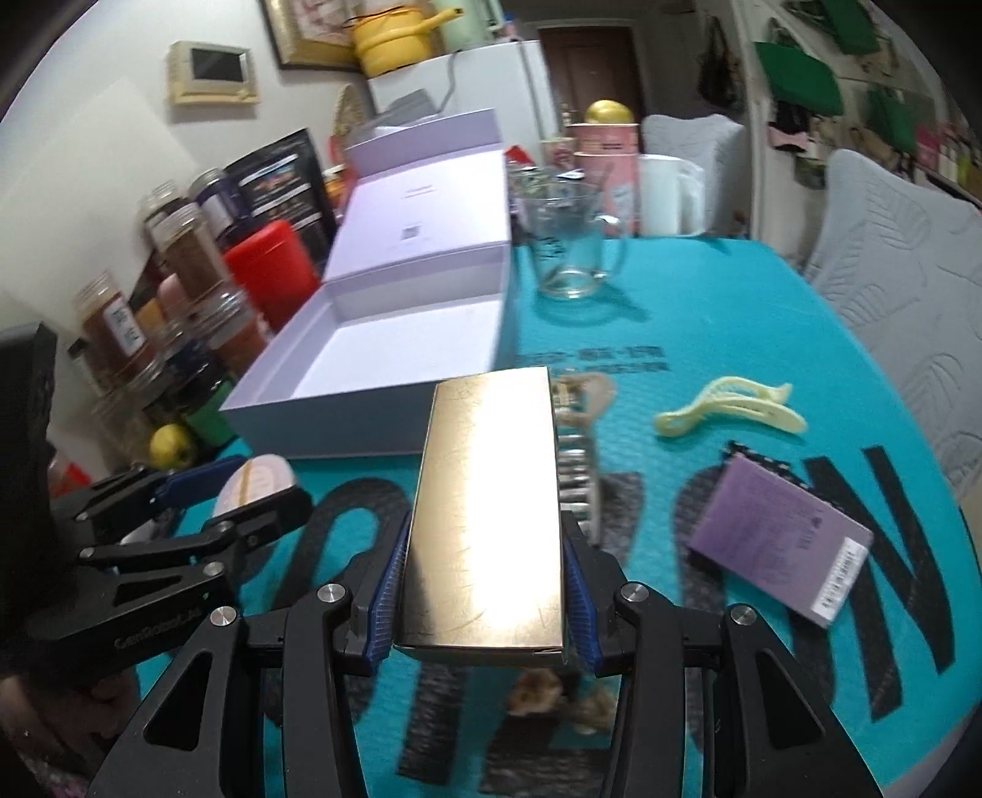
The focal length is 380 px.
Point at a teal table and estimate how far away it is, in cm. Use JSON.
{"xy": [706, 320], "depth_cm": 28.9}
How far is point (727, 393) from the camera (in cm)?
20.4
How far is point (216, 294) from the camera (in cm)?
30.7
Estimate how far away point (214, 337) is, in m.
0.31
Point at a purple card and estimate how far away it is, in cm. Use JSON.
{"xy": [780, 541], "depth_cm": 12.6}
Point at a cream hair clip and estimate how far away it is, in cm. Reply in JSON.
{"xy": [731, 412], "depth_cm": 20.6}
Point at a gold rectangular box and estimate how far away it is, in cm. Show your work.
Position in the image: (491, 510)
Opposite edges: (413, 515), (559, 510)
Size in pixels = √((559 - 413)² + (515 - 510)²) = 146 px
Real size ≈ 4.3 cm
Distance from the camera = focal length · real size / size in pixels = 380 · 4.3 / 146 = 11.2 cm
